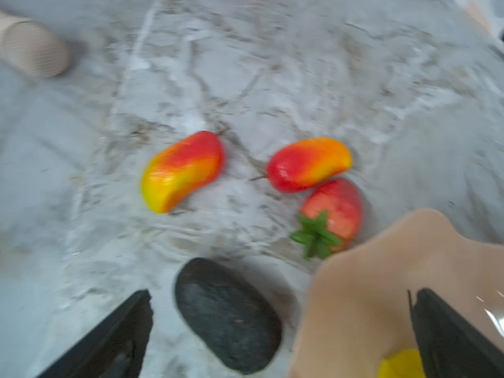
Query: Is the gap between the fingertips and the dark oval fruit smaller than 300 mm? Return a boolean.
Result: true
